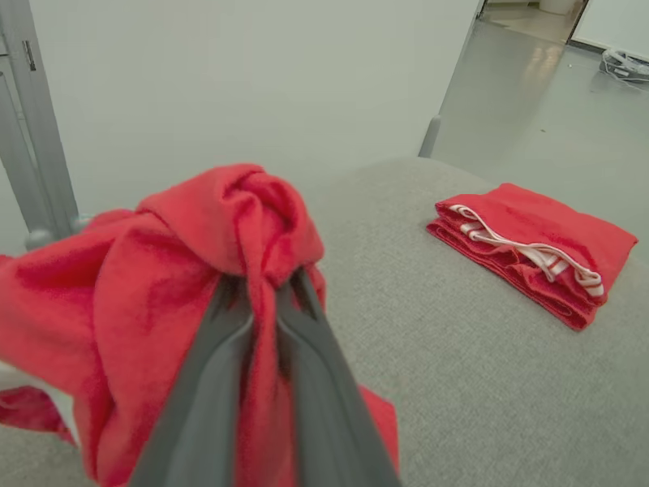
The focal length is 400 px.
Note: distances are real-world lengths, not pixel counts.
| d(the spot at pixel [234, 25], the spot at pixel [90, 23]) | 21.4 centimeters |
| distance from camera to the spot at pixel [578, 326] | 38.6 centimeters |
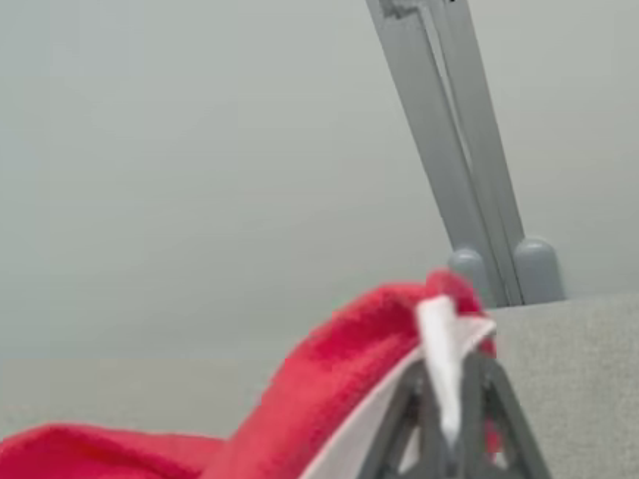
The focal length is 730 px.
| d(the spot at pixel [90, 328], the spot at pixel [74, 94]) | 32.6 centimeters |
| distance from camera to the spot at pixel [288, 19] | 64.0 centimeters |
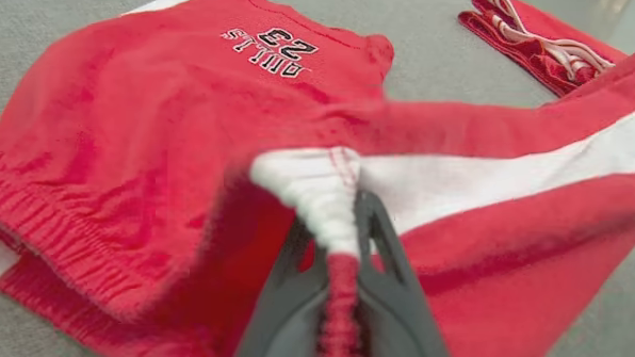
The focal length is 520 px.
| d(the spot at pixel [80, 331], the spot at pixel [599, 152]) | 18.8 centimeters |
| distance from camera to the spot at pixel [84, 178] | 19.7 centimeters |
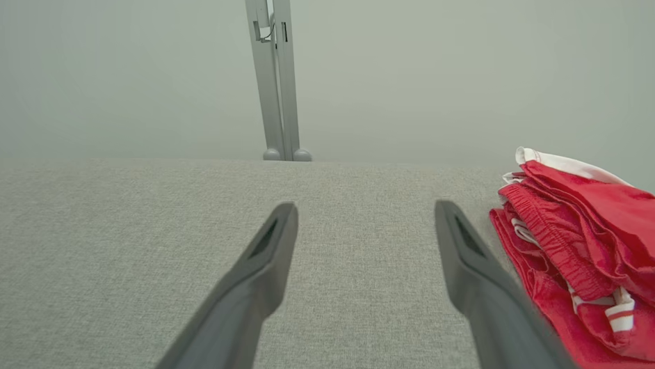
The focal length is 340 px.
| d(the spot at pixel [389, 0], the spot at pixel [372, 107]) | 19.9 centimeters |
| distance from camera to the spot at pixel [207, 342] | 6.5 centimeters |
